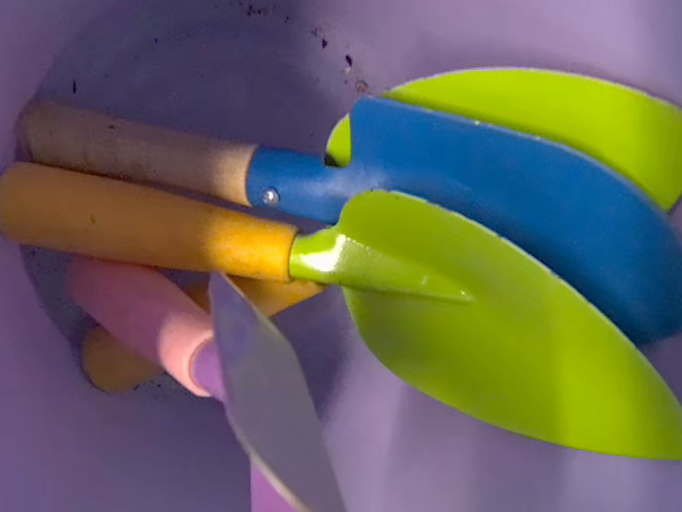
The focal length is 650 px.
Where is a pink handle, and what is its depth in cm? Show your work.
Pixel: (130, 297)
Endpoints: (130, 348), (177, 286)
Apparent size = sqrt((177 - 130)**2 + (348 - 286)**2) = 78 px
Physical size ~ 2.1 cm
Depth = focal length * physical size / apparent size = 650 * 2.1 / 78 = 17.5 cm
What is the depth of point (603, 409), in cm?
15.9
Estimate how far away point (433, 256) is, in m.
0.17
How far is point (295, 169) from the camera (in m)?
0.19
